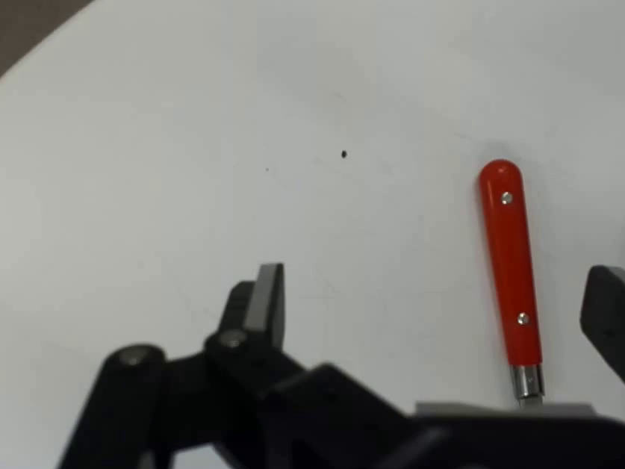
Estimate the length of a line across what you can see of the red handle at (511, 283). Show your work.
Actual size ~ 1.6 cm
Opposite edges: (494, 286), (533, 280)
Size in the image = sqrt((533 - 494)**2 + (286 - 280)**2) = 39 px
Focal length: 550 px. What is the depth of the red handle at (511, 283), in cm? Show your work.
Distance from the camera = focal length * actual size / size in the image = 550 * 1.6 / 39 = 22.6 cm
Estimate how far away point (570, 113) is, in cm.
23.9
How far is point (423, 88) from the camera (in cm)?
24.5
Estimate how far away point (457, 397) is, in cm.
24.3
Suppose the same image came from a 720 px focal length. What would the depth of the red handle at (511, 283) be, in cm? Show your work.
Distance from the camera = focal length * actual size / size in the image = 720 * 1.6 / 39 = 29.5 cm
